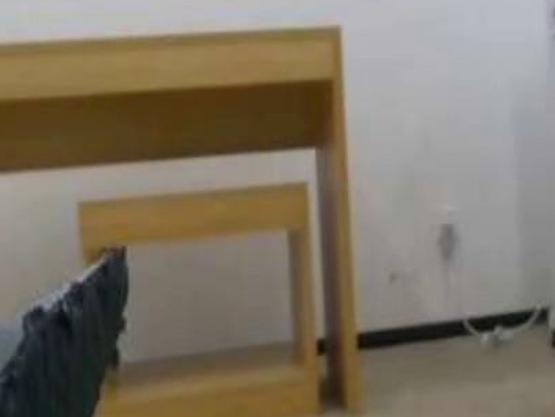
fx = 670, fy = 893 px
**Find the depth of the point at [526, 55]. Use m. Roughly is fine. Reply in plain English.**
2.5 m.

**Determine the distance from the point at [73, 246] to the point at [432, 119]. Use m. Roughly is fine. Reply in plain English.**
Close to 1.3 m.

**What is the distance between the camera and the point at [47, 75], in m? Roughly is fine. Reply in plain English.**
It's about 1.7 m away.

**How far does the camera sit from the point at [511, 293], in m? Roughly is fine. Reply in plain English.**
2.5 m, roughly.

